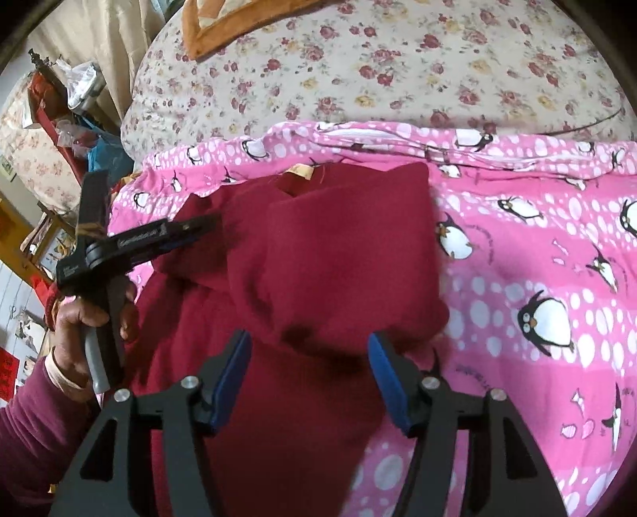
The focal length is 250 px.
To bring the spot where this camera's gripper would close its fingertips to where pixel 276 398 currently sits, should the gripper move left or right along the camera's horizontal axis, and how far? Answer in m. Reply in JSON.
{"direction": "left", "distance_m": 0.024}

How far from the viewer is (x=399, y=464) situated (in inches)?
4.10

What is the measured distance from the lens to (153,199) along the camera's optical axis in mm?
500

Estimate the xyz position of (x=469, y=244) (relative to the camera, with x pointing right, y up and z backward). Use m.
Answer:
(0.140, 0.024, -0.177)

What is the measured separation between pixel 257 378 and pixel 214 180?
0.420 m

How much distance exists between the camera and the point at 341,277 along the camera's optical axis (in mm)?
175

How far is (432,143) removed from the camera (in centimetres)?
23.3

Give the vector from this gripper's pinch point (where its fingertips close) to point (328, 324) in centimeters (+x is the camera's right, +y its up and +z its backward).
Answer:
(1.3, 0.1, -3.4)

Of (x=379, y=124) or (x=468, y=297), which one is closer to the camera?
(x=468, y=297)

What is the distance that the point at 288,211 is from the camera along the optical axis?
0.193m

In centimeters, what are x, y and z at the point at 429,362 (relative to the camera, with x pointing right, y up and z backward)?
(7.9, -5.9, -13.7)

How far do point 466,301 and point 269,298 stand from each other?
0.153 meters

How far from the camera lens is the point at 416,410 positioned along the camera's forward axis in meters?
0.064

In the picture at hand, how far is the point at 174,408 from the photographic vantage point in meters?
0.059

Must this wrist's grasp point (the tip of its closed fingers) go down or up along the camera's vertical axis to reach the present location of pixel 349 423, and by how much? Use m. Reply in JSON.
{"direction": "down", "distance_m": 0.058}

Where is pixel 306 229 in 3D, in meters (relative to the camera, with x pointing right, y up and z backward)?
(-0.001, 0.034, -0.190)

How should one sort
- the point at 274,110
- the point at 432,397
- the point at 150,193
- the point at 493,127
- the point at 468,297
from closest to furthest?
the point at 432,397
the point at 468,297
the point at 493,127
the point at 274,110
the point at 150,193

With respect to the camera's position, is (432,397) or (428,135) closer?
(432,397)

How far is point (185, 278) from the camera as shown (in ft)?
0.902

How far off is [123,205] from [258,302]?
56.9cm

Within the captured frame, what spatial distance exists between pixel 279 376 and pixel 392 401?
107 millimetres

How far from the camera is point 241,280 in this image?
0.698ft

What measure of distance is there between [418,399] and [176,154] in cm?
62.4

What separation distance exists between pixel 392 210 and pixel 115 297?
26.8cm

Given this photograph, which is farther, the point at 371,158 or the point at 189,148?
the point at 189,148

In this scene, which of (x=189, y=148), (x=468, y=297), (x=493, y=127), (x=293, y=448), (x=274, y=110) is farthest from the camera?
(x=189, y=148)

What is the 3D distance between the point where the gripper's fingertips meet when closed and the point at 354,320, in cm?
4.1
